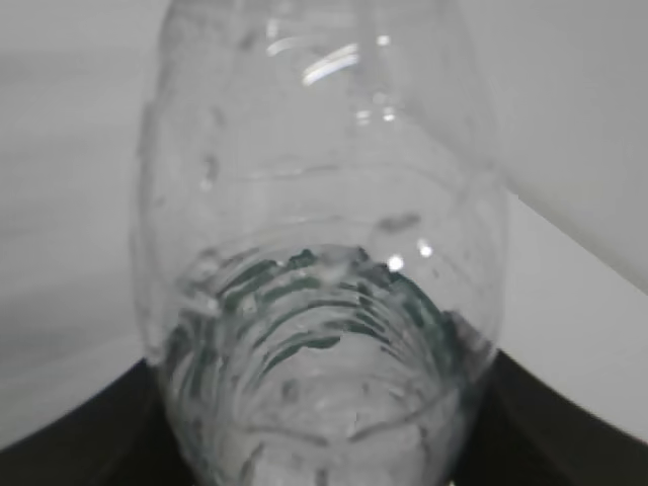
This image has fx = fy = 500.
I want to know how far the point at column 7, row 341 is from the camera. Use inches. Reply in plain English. The point at column 7, row 341 sits about 9.9 in away.
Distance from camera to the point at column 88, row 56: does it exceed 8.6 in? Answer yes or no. Yes.
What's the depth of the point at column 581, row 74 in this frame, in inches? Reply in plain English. I'd estimate 16.1 in.
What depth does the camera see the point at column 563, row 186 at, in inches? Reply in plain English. About 17.7 in.
